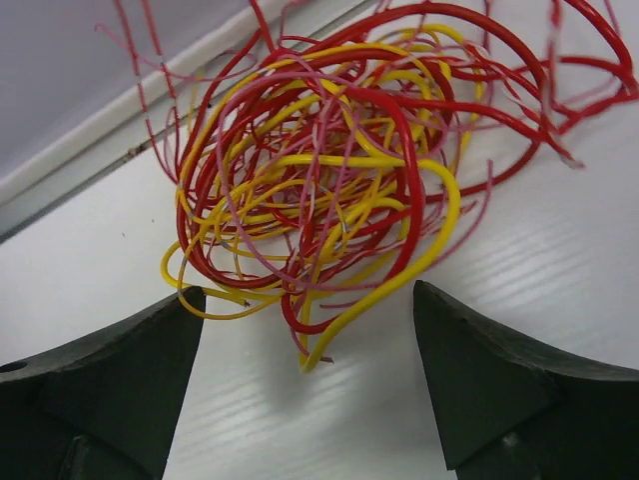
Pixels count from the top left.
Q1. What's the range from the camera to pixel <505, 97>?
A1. The camera sees pixel <505, 97> at a depth of 0.157 meters.

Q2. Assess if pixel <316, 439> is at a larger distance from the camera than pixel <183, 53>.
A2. no

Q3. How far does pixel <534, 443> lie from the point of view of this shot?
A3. Seen from the camera, pixel <534, 443> lies at a depth of 0.066 meters.

